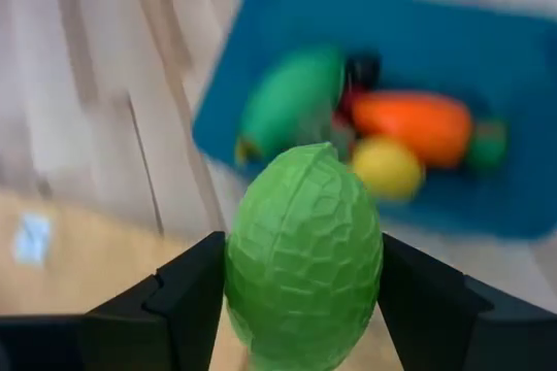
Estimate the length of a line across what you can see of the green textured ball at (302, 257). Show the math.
Actual span ≈ 4.3 cm
Edge pixels: (227, 257), (382, 257)
Span in pixels = 382 − 227 = 155 px
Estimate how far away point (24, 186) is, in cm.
26.4
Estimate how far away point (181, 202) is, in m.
0.248
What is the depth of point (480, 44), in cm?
21.2
